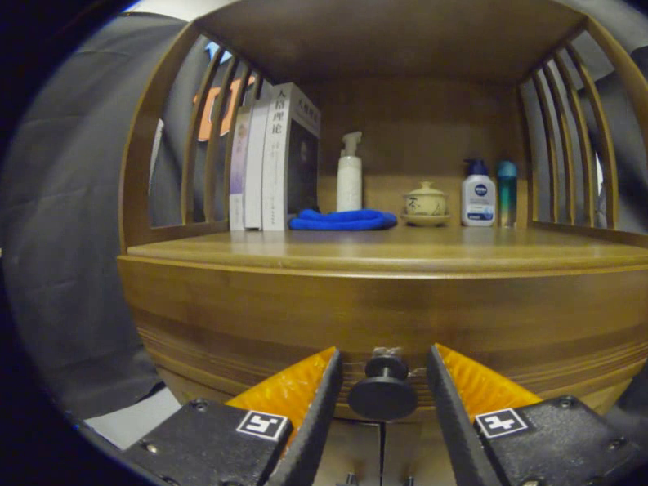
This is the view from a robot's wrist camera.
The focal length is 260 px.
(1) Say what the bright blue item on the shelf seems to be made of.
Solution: It seems to be made of soft fabric, like a towel or cleaning cloth.
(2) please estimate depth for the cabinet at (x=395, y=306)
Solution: The cabinet at (x=395, y=306) sits about 5.8 inches away.
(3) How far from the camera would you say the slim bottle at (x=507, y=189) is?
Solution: Depth: 17.3 inches.
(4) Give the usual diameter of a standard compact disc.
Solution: A standard compact disc is 12 centimetres across.
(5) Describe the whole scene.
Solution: A two-fingered gripper is in front of a wooden cabinet, with its jaws on either side of a dark round knob. On the open shelf above are some upright books, a folded blue cloth, a lidded cup on a saucer and several bottles. Dark fabric hangs in the background.
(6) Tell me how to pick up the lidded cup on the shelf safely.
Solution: Lift it gently by its saucer and keep it level so the loose lid doesn't slide off.
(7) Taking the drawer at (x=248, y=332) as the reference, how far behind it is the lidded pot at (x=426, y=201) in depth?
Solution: The gap is 10.5 inches.
